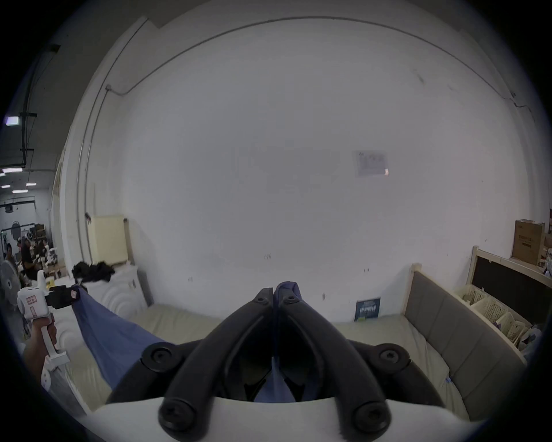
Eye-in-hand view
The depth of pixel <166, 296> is 118.5 cm.
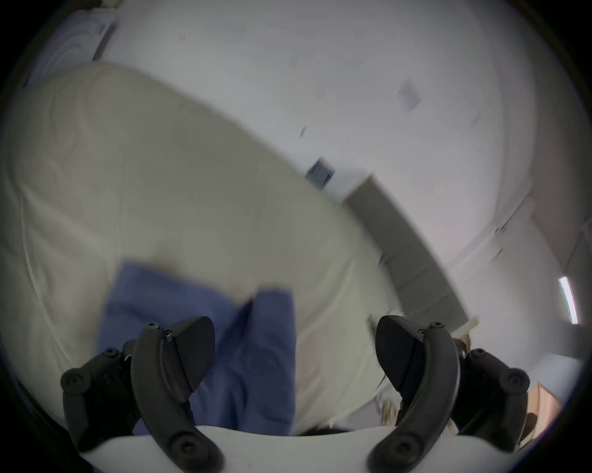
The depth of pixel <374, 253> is 94.2 cm.
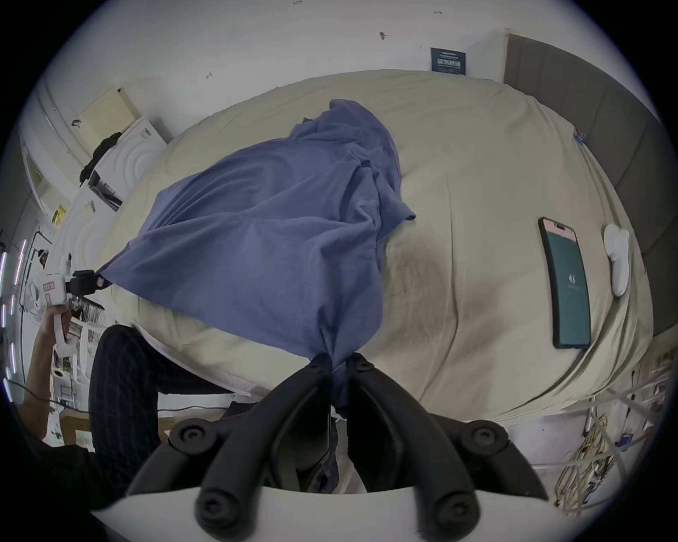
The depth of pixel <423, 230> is 19.5 cm.
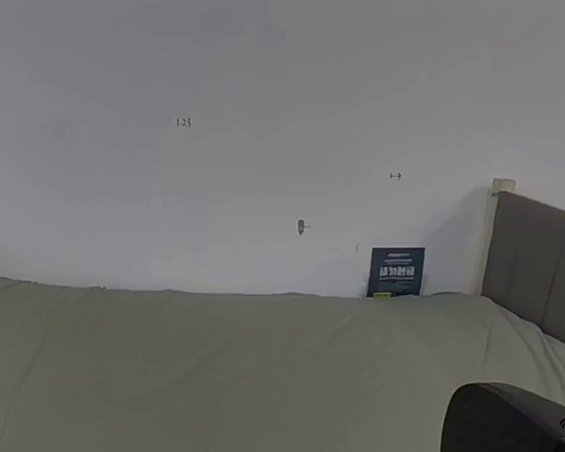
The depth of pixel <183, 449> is 55.0 cm.
